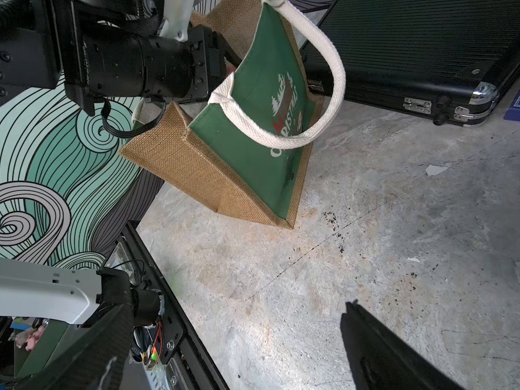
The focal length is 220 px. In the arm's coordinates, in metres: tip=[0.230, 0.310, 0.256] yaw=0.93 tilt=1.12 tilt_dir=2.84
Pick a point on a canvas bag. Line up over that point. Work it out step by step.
Canvas bag: at (230, 157)
Where the gripper would land: (346, 331)
Error right in the picture ≈ -0.051 m
Error up in the picture ≈ 0.158 m
Picture right, in the arm's axes = (cos(yaw), sin(yaw)) = (cos(0.93), sin(0.93)) = (0.598, 0.802)
Picture up, in the arm's axes = (-sin(yaw), cos(yaw)) = (-0.802, 0.598)
Move = error right × picture right + error up × picture up = -0.051 × (0.598, 0.802) + 0.158 × (-0.802, 0.598) = (-0.157, 0.054) m
Goal = tip + move = (0.230, 0.310) + (-0.157, 0.054) = (0.073, 0.364) m
Length of the move = √((-0.157)² + 0.054²) = 0.166 m
Already lined up (within 0.02 m)? 0.166 ≥ 0.02, so no
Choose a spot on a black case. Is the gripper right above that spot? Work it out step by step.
Black case: at (435, 58)
Where the gripper would land: (346, 331)
Error right in the picture ≈ 0.184 m
Error up in the picture ≈ 0.274 m
Picture right, in the arm's axes = (cos(yaw), sin(yaw)) = (cos(0.93), sin(0.93)) = (0.598, 0.802)
Picture up, in the arm's axes = (-sin(yaw), cos(yaw)) = (-0.802, 0.598)
Move = error right × picture right + error up × picture up = 0.184 × (0.598, 0.802) + 0.274 × (-0.802, 0.598) = (-0.110, 0.311) m
Goal = tip + move = (0.230, 0.310) + (-0.110, 0.311) = (0.120, 0.621) m
Length of the move = √((-0.110)² + 0.311²) = 0.330 m
Lined up (within 0.02 m)? 0.330 ≥ 0.02, so no
